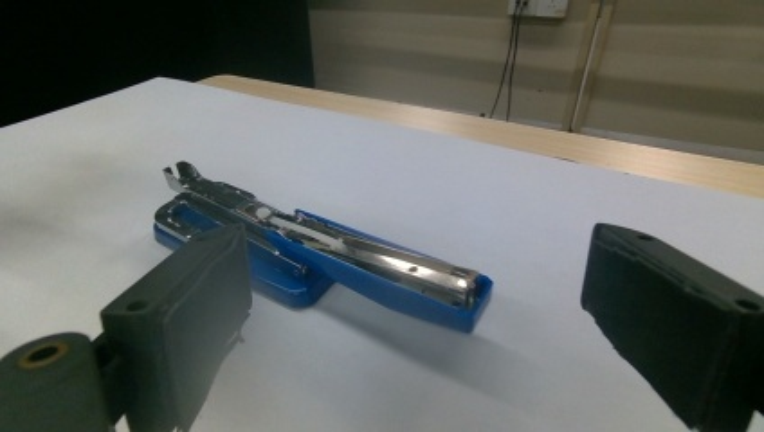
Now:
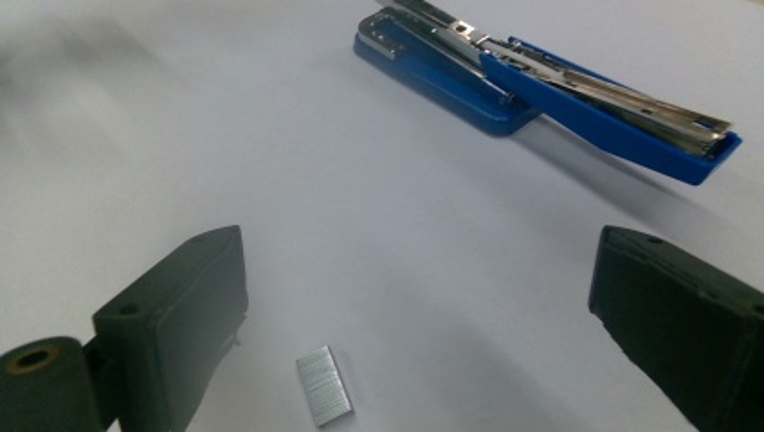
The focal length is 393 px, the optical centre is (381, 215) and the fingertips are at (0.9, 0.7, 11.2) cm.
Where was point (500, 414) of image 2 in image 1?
out of view
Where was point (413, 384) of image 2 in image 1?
out of view
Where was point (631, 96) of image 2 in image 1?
[400, 255]
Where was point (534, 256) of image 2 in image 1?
out of view
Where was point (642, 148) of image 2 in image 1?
[419, 305]
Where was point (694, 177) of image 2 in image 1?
[465, 326]
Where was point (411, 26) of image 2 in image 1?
[206, 210]
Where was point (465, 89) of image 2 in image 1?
[263, 266]
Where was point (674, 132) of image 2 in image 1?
[437, 286]
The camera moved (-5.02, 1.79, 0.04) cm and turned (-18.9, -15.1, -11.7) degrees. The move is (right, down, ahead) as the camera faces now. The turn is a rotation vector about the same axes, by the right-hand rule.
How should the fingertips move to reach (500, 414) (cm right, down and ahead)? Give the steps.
In image 1: out of view, so can't triangulate
Depth ≈ 13.2 cm
Right of the camera = (x - centre x) · depth / focal length = (500 - 381) · 13.2 / 393 = 4.0 cm
Down from the camera = (y - centre y) · depth / focal length = (414 - 215) · 13.2 / 393 = 6.7 cm
From the fingertips = (right, down, depth) - fingertips = (4.0, 6.7, 13.2) - (0.9, 0.7, 11.2) = (3.1, 6.0, 2.0) cm
Between the fingers? no
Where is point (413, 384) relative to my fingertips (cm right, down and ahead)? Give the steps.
In image 1: out of view, so can't triangulate
Depth ≈ 14.0 cm
Right of the camera = (x - centre x) · depth / focal length = (413 - 381) · 14.0 / 393 = 1.1 cm
Down from the camera = (y - centre y) · depth / focal length = (384 - 215) · 14.0 / 393 = 6.0 cm
From the fingertips = (right, down, depth) - fingertips = (1.1, 6.0, 14.0) - (0.9, 0.7, 11.2) = (0.2, 5.3, 2.8) cm
Between the fingers? no
